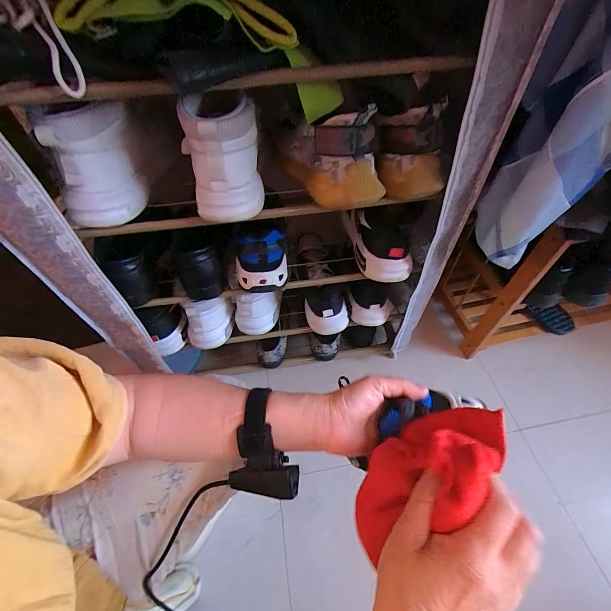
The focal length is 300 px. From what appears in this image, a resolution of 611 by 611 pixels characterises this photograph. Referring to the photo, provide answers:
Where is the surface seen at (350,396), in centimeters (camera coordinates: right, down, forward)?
(4.6, 9.2, 30.8)

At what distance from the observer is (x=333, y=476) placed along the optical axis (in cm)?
69.5

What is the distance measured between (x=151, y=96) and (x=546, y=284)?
29.02 inches

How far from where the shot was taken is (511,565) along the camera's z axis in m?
0.21

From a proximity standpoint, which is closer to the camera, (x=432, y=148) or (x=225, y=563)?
(x=432, y=148)

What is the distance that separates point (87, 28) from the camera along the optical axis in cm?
28.5

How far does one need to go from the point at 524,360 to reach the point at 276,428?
81.4 centimetres

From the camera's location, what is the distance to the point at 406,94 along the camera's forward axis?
37.2cm

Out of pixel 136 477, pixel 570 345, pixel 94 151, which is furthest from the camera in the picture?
pixel 570 345

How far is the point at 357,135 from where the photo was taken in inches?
14.41

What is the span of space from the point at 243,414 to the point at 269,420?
2.7cm

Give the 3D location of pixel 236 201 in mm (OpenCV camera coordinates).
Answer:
(-90, -135, 394)

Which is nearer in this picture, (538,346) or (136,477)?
(136,477)

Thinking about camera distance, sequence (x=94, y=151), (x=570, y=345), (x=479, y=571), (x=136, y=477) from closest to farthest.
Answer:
(x=479, y=571) < (x=136, y=477) < (x=94, y=151) < (x=570, y=345)

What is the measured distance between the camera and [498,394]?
2.595 ft

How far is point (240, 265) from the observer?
0.53 m

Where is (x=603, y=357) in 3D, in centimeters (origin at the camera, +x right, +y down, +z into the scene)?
(80.5, 14.0, 82.0)

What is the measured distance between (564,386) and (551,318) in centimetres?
18.4

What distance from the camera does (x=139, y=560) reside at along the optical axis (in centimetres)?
34.8

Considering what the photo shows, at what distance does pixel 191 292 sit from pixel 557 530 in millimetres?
877

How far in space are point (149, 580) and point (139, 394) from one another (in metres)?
0.25

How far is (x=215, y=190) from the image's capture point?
0.39 m

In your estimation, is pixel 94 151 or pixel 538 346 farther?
pixel 538 346
